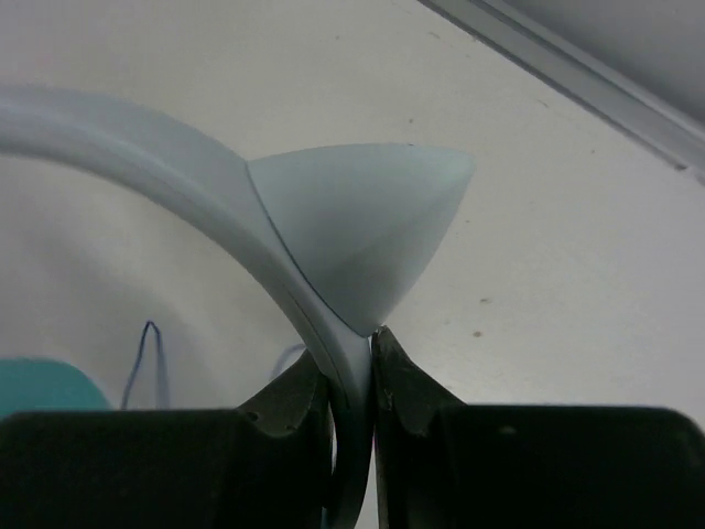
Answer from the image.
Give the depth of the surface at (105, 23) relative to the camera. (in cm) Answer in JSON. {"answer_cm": 40.3}
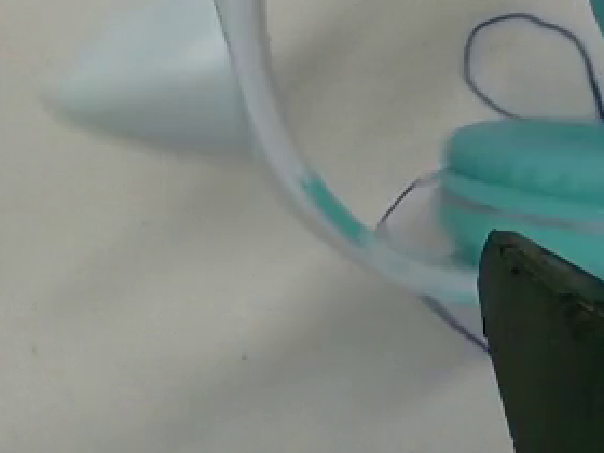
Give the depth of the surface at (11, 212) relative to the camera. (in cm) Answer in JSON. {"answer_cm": 47.6}
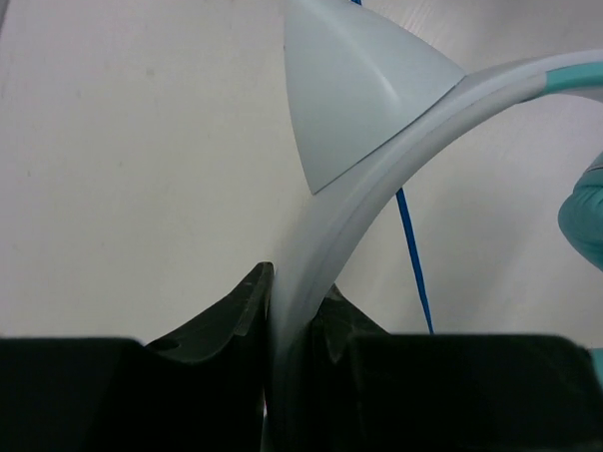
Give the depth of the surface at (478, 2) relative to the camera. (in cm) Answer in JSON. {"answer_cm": 32.4}
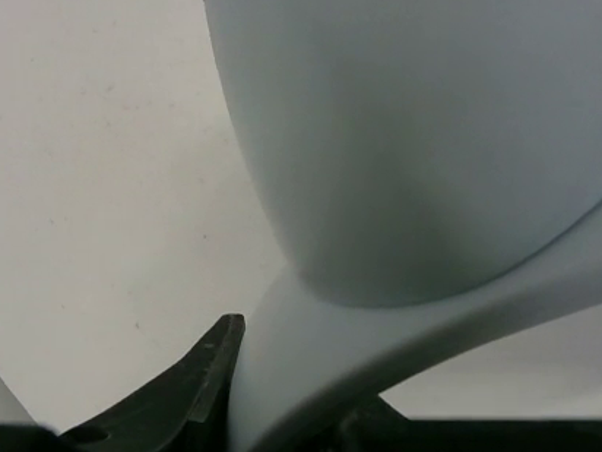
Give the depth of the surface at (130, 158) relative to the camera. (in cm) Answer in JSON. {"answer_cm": 34.4}
